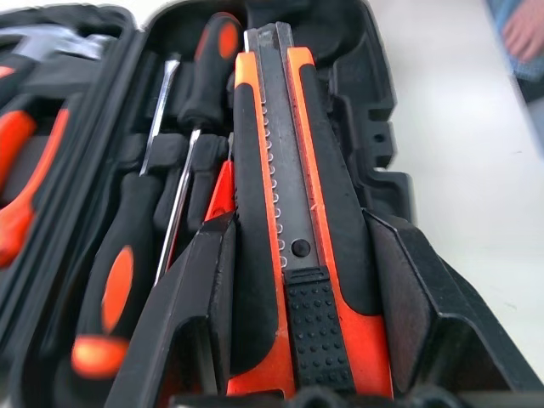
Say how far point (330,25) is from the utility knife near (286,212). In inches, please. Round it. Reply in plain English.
Close to 6 inches.
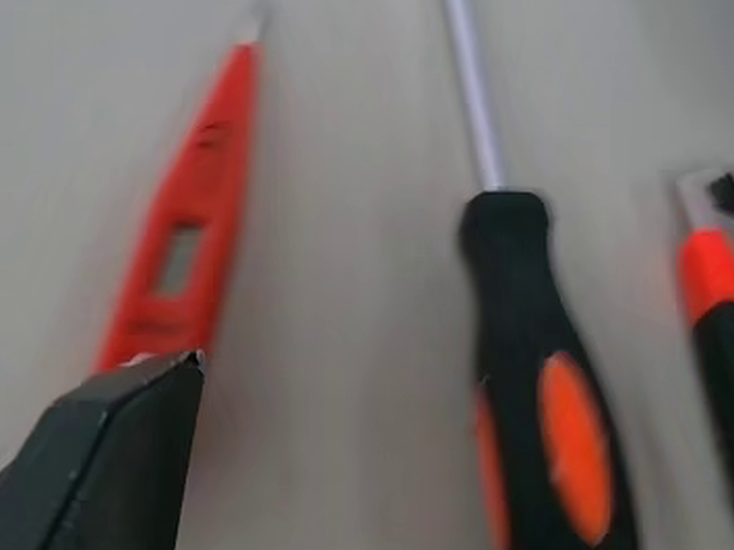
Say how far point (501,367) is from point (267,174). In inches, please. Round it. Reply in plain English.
Close to 3 inches.
